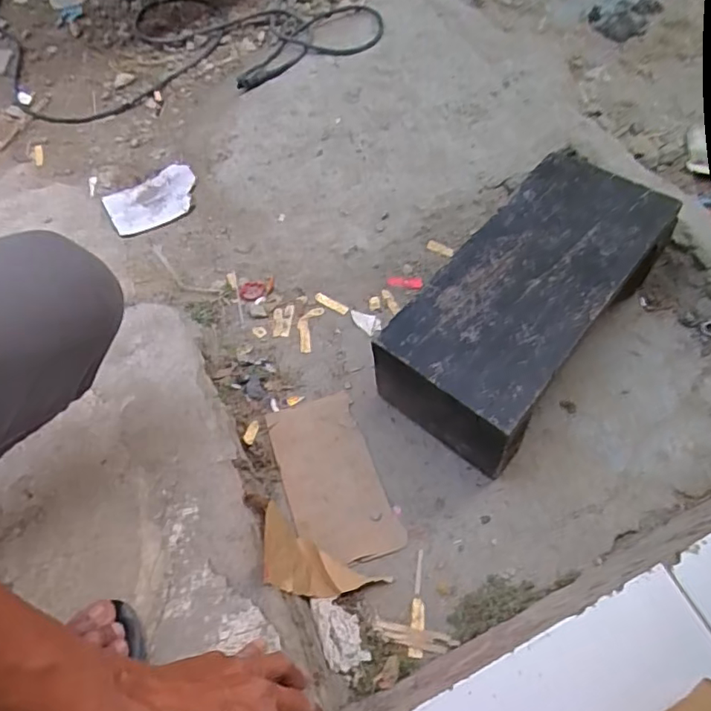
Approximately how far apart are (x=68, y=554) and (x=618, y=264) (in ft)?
2.297

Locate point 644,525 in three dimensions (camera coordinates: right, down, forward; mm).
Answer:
(343, 202, 665)

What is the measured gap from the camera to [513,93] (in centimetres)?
99.2

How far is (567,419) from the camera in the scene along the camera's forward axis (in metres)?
0.744

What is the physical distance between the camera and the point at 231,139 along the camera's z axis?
105.1 centimetres

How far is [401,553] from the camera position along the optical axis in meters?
0.667

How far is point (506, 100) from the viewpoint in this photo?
99.5 cm

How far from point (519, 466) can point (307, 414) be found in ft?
0.949

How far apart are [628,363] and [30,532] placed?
0.769m

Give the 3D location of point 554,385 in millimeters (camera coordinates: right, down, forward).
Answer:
(270, 41, 761)

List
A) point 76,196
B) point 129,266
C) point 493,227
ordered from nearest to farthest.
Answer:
point 493,227, point 129,266, point 76,196

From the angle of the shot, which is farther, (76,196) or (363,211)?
(76,196)

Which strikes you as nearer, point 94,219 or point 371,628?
point 371,628

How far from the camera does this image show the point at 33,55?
1179 millimetres

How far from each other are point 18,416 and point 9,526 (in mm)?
224

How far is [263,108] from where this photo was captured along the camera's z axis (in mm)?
1065

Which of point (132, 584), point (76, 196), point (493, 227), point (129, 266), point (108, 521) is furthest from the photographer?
point (76, 196)

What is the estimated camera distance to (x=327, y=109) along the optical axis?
106.5 centimetres

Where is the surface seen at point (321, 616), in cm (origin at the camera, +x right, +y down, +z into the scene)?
(-3.7, 28.4, 60.9)

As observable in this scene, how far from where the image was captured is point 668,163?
924 mm

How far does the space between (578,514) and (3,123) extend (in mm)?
1261

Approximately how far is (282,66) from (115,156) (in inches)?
14.76

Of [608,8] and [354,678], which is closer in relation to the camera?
[354,678]
